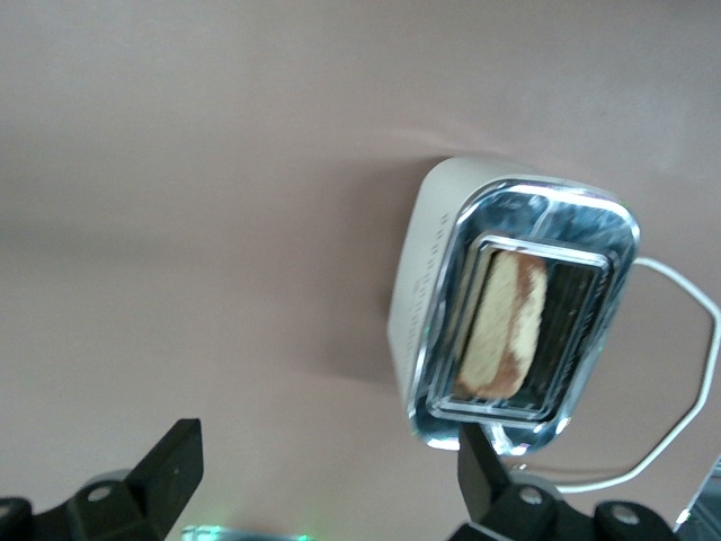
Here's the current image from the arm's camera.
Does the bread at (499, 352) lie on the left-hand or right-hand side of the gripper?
Right
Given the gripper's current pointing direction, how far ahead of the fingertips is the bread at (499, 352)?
Around 14.8 cm
